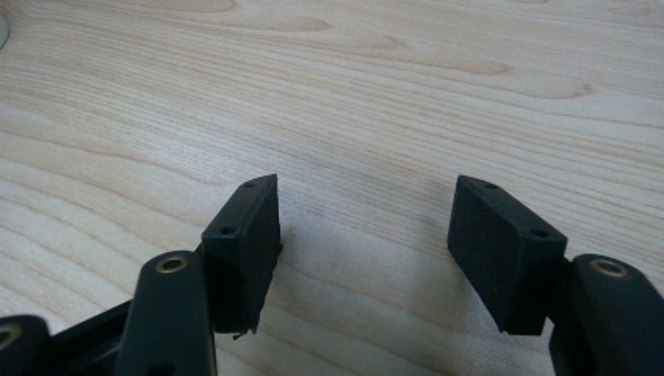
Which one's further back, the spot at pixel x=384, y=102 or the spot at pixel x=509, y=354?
the spot at pixel x=384, y=102
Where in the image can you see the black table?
The camera can't see the black table from here.
